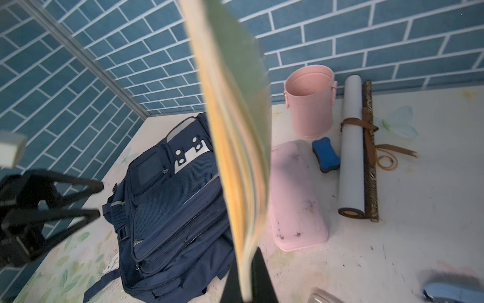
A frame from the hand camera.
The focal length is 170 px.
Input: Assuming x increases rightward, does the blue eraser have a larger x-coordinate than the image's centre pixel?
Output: yes
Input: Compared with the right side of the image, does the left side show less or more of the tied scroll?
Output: less
